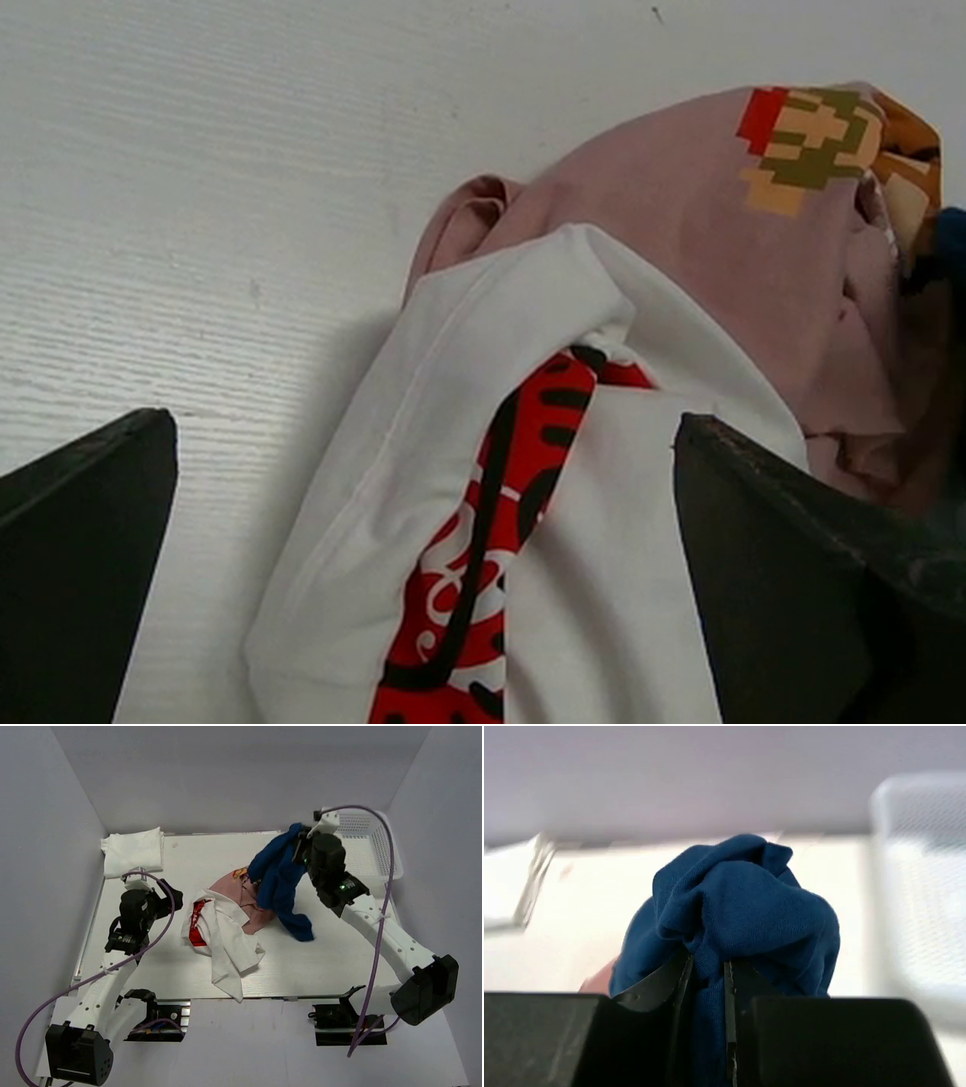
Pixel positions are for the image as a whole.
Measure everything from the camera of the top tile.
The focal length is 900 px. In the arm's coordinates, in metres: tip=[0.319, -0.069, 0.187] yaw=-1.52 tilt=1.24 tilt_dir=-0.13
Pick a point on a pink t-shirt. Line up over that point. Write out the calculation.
Pink t-shirt: at (697, 233)
Going straight down, the gripper lands at: (199, 526)
Offset right in the picture ≈ 0.179 m
Offset up in the picture ≈ 0.122 m
Picture right, in the arm's axes = (cos(yaw), sin(yaw)) = (cos(-1.52), sin(-1.52)) = (0.051, -0.999)
Picture up, in the arm's axes = (-sin(yaw), cos(yaw)) = (0.999, 0.051)
Move = offset right × picture right + offset up × picture up = 0.179 × (0.051, -0.999) + 0.122 × (0.999, 0.051) = (0.131, -0.173) m
Target = tip + move = (0.319, -0.069) + (0.131, -0.173) = (0.450, -0.242) m
Length of the move = √(0.131² + (-0.173)²) = 0.217 m
Lined up before moving (within 0.02 m)? 0.217 ≥ 0.02, so no
